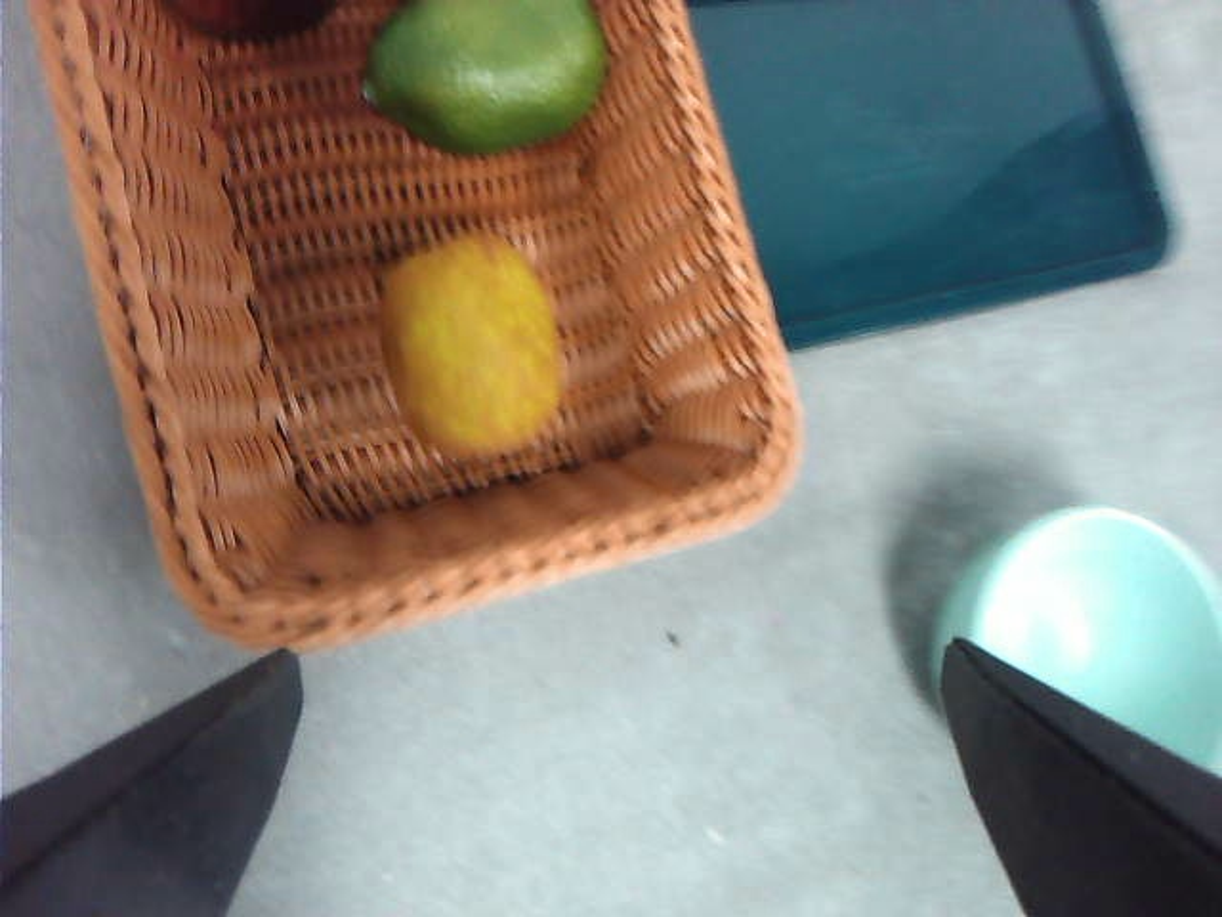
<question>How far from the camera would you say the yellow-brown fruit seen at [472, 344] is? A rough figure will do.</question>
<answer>about 268 millimetres</answer>
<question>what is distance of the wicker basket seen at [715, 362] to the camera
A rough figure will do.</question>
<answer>about 297 millimetres</answer>
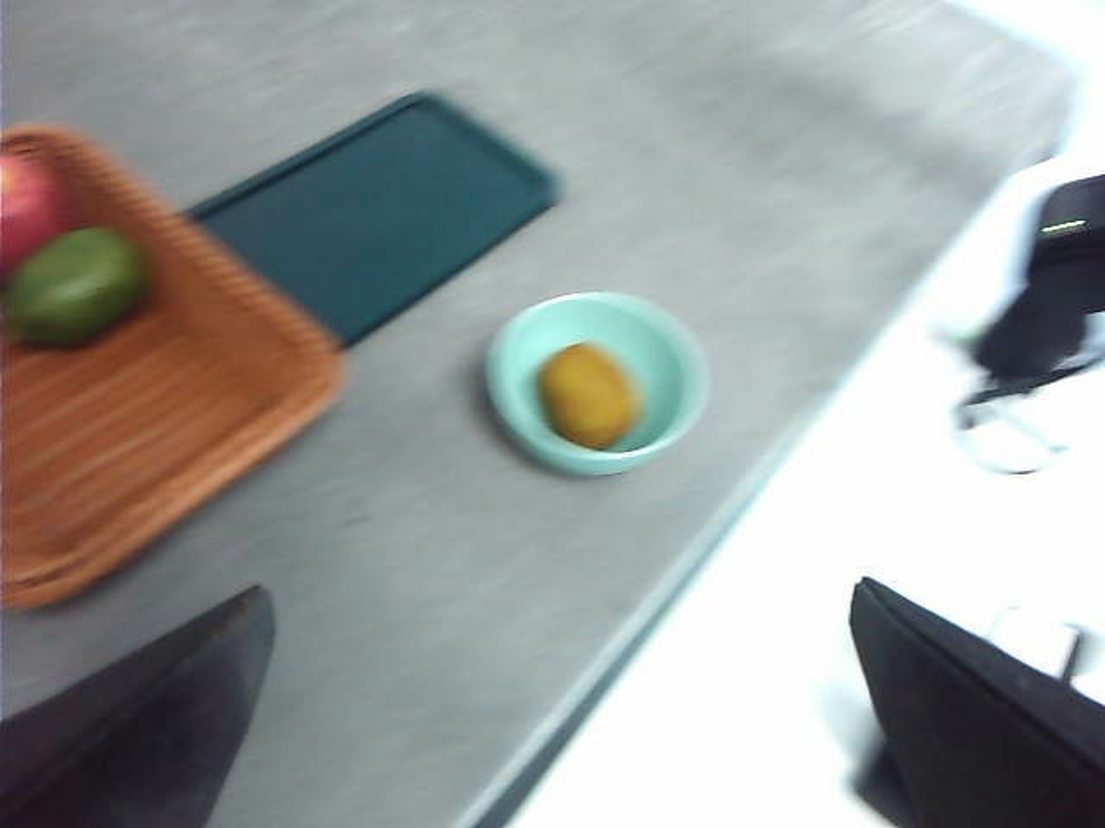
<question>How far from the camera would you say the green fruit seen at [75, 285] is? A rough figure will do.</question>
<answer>about 434 millimetres</answer>
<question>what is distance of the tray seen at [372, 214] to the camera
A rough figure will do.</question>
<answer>about 572 millimetres</answer>
